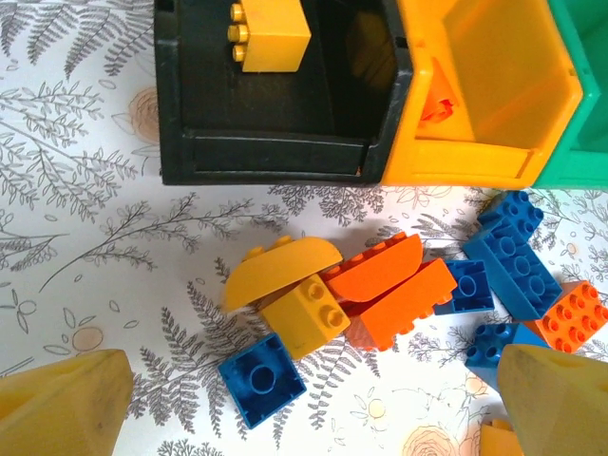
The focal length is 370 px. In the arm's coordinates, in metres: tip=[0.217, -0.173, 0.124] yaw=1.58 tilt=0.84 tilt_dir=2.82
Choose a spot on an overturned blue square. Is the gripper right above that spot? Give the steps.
Overturned blue square: at (261, 379)
Going straight down, the gripper lands at: (247, 360)
Error right in the picture ~ 0.008 m
Error up in the picture ~ -0.009 m
Picture right, in the arm's axes = (cos(yaw), sin(yaw)) = (cos(1.58), sin(1.58)) = (-0.009, 1.000)
Picture up, in the arm's axes = (-sin(yaw), cos(yaw)) = (-1.000, -0.009)
Move = error right * picture right + error up * picture up = 0.008 * (-0.009, 1.000) + (-0.009) * (-1.000, -0.009) = (0.009, 0.008) m
Target = tip + move = (0.217, -0.173) + (0.009, 0.008) = (0.226, -0.165) m
Distance to move = sqrt(0.009**2 + 0.008**2) = 0.012 m
Lined up (within 0.02 m)? 0.012 < 0.02, so yes
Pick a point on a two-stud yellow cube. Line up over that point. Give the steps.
Two-stud yellow cube: at (309, 318)
Going straight down, the gripper lands at: (247, 360)
Error right in the picture ~ 0.028 m
Error up in the picture ~ 0.020 m
Picture right, in the arm's axes = (cos(yaw), sin(yaw)) = (cos(1.58), sin(1.58)) = (-0.009, 1.000)
Picture up, in the arm's axes = (-sin(yaw), cos(yaw)) = (-1.000, -0.009)
Move = error right * picture right + error up * picture up = 0.028 * (-0.009, 1.000) + 0.020 * (-1.000, -0.009) = (-0.020, 0.028) m
Target = tip + move = (0.217, -0.173) + (-0.020, 0.028) = (0.197, -0.145) m
Distance to move = sqrt((-0.020)**2 + 0.028**2) = 0.034 m
Lined up already (within 0.02 m)? 0.034 >= 0.02, so no
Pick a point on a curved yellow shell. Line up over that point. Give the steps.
Curved yellow shell: at (275, 270)
Going straight down, the gripper lands at: (247, 360)
Error right in the picture ~ 0.010 m
Error up in the picture ~ 0.042 m
Picture right, in the arm's axes = (cos(yaw), sin(yaw)) = (cos(1.58), sin(1.58)) = (-0.009, 1.000)
Picture up, in the arm's axes = (-sin(yaw), cos(yaw)) = (-1.000, -0.009)
Move = error right * picture right + error up * picture up = 0.010 * (-0.009, 1.000) + 0.042 * (-1.000, -0.009) = (-0.042, 0.010) m
Target = tip + move = (0.217, -0.173) + (-0.042, 0.010) = (0.175, -0.163) m
Distance to move = sqrt((-0.042)**2 + 0.010**2) = 0.043 m
Lined up already (within 0.02 m)? 0.043 >= 0.02, so no
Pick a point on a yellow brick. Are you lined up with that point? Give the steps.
Yellow brick: at (270, 35)
Going straight down, the gripper lands at: (247, 360)
Error right in the picture ~ 0.003 m
Error up in the picture ~ 0.180 m
Picture right, in the arm's axes = (cos(yaw), sin(yaw)) = (cos(1.58), sin(1.58)) = (-0.009, 1.000)
Picture up, in the arm's axes = (-sin(yaw), cos(yaw)) = (-1.000, -0.009)
Move = error right * picture right + error up * picture up = 0.003 * (-0.009, 1.000) + 0.180 * (-1.000, -0.009) = (-0.180, 0.001) m
Target = tip + move = (0.217, -0.173) + (-0.180, 0.001) = (0.037, -0.172) m
Distance to move = sqrt((-0.180)**2 + 0.001**2) = 0.180 m
Lined up (within 0.02 m)? 0.180 >= 0.02, so no
